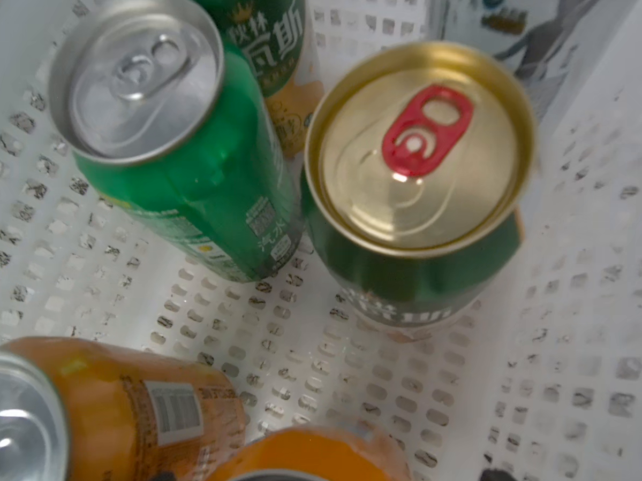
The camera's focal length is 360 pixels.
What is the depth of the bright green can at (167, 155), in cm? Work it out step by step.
Actual size ≈ 5.6 cm
Edge pixels: (114, 202), (254, 80)
Apparent size = √((254 − 114)² + (202 − 80)²) = 186 px
Distance from the camera = focal length × actual size / apparent size = 360 × 5.6 / 186 = 10.8 cm
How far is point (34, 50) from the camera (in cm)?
13.2
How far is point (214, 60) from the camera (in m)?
0.101
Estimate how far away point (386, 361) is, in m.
0.187
